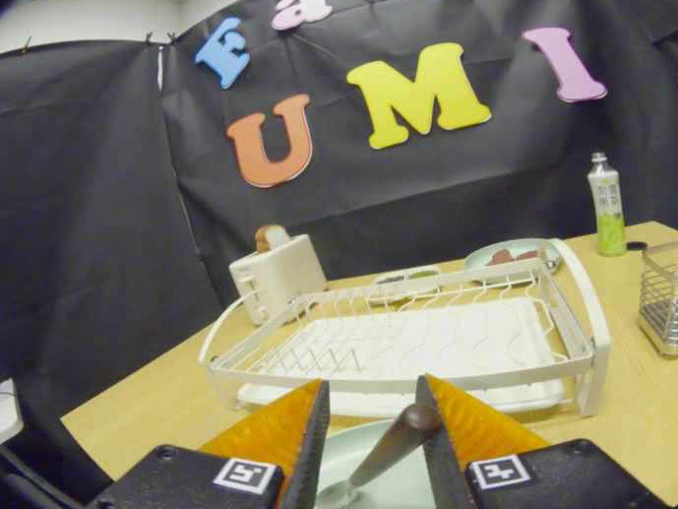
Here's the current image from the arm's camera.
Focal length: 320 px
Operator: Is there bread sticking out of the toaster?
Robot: Yes, there is.
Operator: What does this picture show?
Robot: A gripper holds a dark-handled utensil over a pale green dish on a wooden table, with a white dish rack, a toaster and a bottle beyond it and colorful letters on a black backdrop.
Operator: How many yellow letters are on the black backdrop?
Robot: There is one yellow letter on the backdrop.
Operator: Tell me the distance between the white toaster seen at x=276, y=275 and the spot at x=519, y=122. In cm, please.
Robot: 76 cm.
